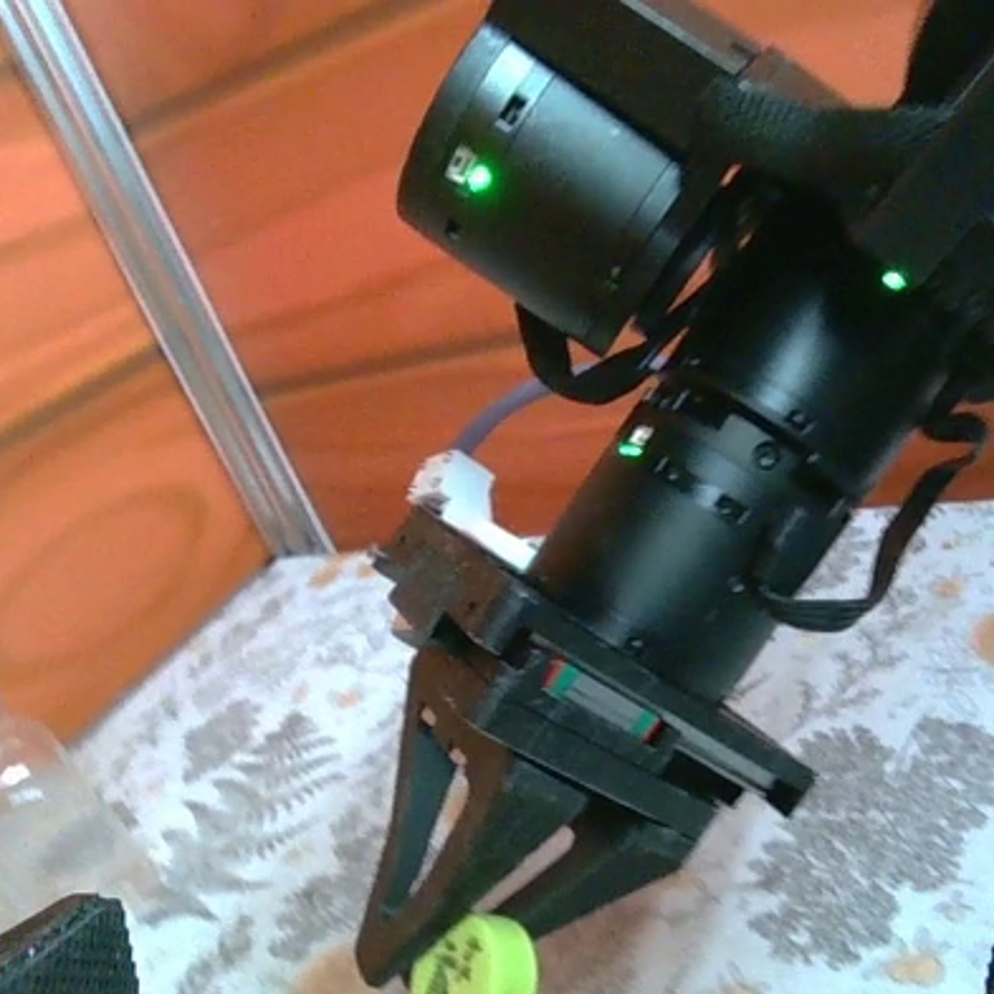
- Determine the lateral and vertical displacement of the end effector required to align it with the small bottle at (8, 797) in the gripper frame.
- 0.232 m to the left, then 0.188 m down
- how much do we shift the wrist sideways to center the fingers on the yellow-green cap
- 0.017 m to the left
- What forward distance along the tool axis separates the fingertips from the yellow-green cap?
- 0.085 m
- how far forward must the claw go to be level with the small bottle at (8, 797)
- 0.266 m
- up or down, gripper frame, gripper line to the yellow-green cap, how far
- 0.098 m down
